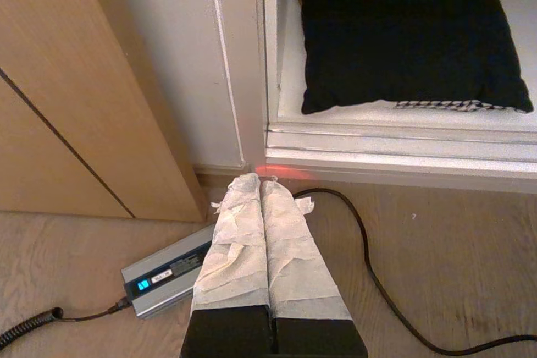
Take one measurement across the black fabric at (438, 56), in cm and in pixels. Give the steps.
Real size: about 40.2 cm
Edge pixels: (307, 56), (516, 56)
Size in pixels = 516 - 307 = 209 px
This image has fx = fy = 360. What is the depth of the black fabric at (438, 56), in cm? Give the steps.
Depth = focal length * real size / size in pixels = 360 * 40.2 / 209 = 69.2 cm
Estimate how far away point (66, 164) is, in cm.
59.8
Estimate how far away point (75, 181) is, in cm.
65.6
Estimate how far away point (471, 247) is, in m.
0.703
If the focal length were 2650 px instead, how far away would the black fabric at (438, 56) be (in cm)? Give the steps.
Depth = focal length * real size / size in pixels = 2650 * 40.2 / 209 = 509.7 cm
